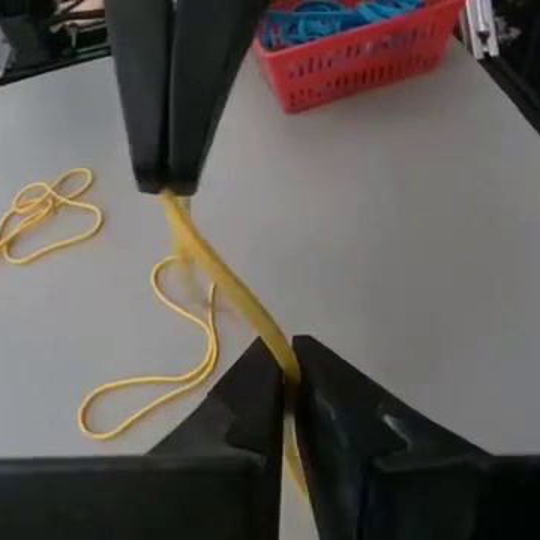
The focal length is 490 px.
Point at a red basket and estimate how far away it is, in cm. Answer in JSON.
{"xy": [354, 60], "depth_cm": 34.3}
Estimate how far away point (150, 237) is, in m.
0.319
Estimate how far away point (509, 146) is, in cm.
31.5
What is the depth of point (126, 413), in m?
0.247
